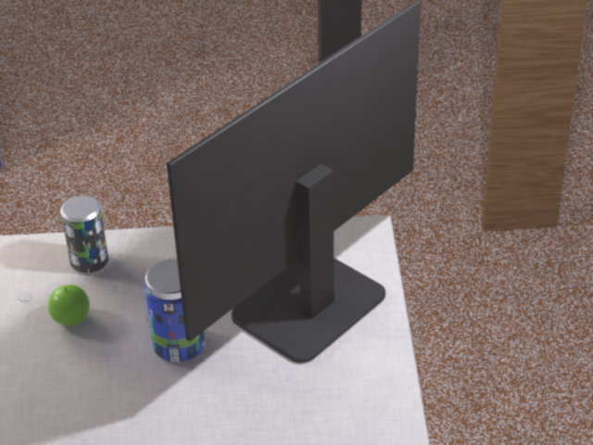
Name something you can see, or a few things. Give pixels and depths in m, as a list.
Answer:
- jar [169,314]: 1.972 m
- monitor [296,195]: 1.951 m

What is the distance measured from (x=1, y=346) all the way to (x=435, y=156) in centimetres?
185.2

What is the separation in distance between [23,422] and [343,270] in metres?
0.58

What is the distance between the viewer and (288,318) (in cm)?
210.0

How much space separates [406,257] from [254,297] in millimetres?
1269

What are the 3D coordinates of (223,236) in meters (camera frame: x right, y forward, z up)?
(-0.103, 1.856, -0.020)

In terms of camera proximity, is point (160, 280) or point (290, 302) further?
point (290, 302)

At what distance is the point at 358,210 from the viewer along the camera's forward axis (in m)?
2.12

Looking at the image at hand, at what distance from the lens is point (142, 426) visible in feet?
6.39

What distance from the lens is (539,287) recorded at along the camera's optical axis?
3259 millimetres

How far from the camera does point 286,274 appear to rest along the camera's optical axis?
2178 mm

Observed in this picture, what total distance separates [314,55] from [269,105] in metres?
2.31

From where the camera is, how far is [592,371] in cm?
304.1

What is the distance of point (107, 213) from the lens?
352.0 centimetres

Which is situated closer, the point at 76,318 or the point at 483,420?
the point at 76,318

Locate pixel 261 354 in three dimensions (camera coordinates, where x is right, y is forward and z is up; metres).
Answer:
(-0.054, 2.054, -0.207)

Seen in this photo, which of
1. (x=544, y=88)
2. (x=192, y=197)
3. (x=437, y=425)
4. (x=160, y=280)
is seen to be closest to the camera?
(x=192, y=197)

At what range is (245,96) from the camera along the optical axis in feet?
12.87
